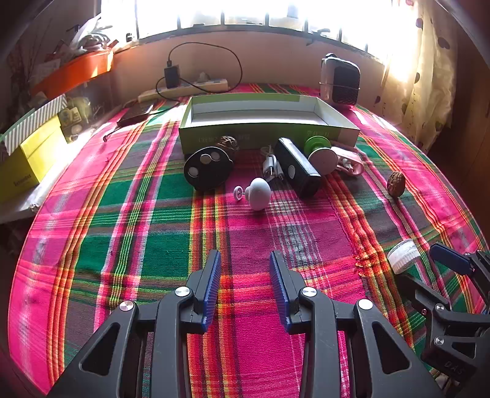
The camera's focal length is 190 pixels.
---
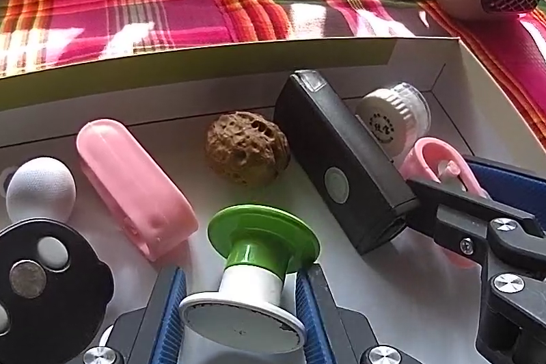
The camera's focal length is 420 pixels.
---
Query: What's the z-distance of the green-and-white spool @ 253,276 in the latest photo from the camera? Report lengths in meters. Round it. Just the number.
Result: 0.11
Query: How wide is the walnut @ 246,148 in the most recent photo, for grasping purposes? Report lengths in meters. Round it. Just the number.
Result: 0.03
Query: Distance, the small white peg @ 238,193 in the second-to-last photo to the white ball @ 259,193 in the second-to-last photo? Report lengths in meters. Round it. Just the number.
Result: 0.03
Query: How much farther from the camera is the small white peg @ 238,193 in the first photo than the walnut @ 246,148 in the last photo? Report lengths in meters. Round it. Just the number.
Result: 0.03
